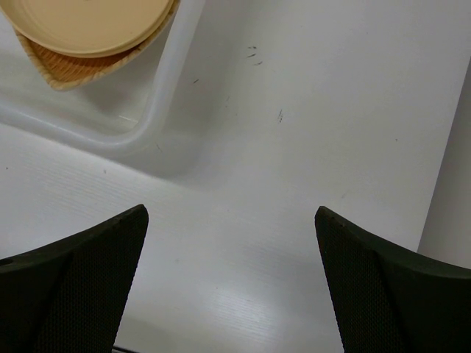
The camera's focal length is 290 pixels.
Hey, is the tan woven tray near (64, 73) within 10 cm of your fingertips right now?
No

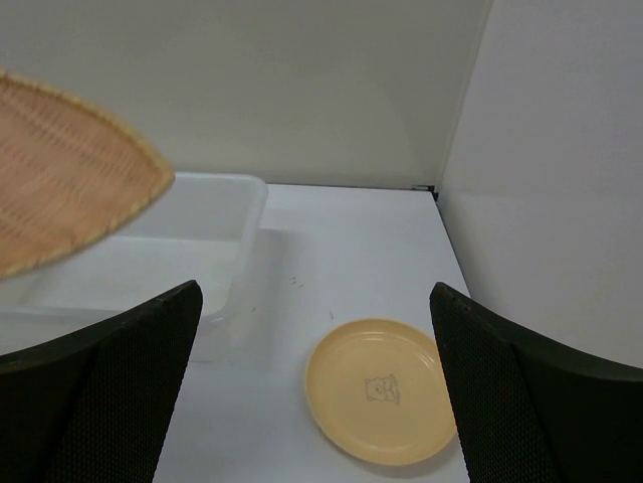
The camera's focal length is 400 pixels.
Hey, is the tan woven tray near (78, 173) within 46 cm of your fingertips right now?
Yes

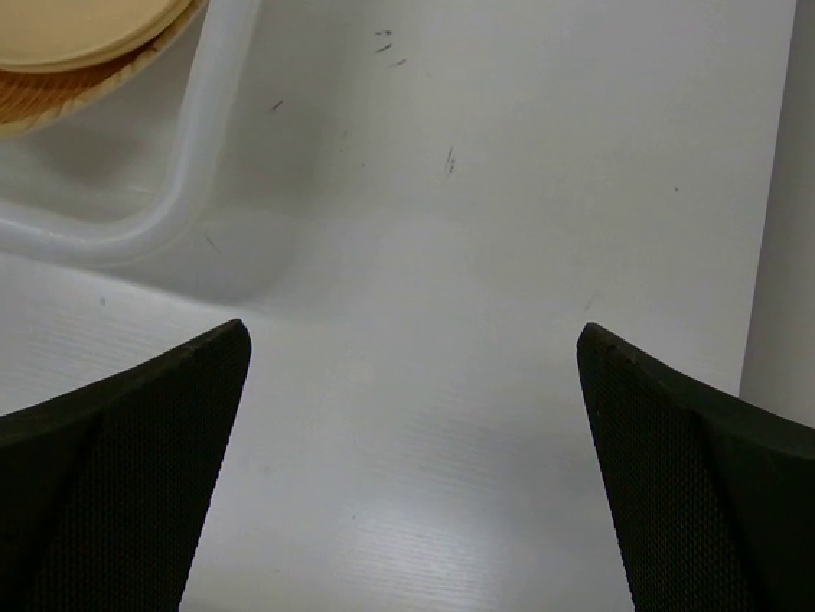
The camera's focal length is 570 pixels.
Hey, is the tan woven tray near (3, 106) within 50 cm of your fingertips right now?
Yes

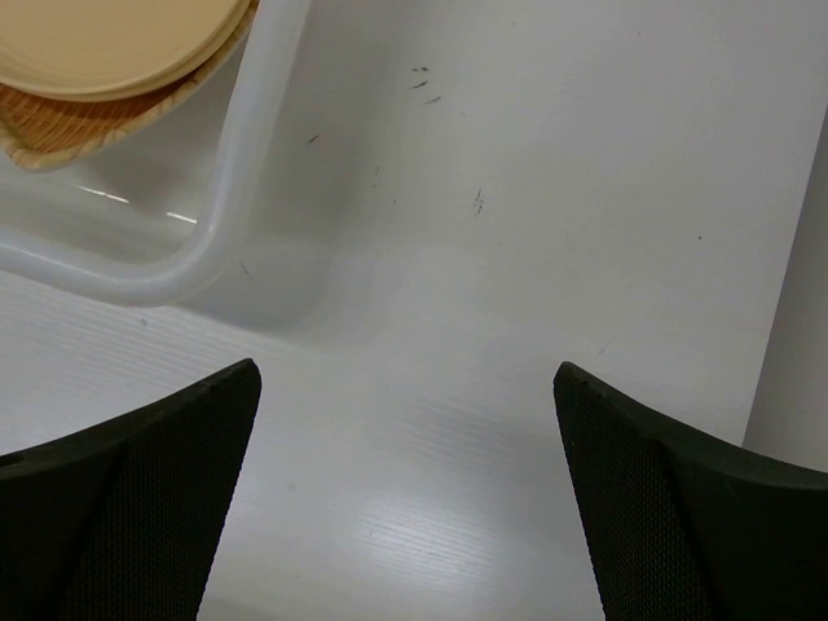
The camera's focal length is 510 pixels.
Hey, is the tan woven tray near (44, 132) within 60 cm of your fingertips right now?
Yes

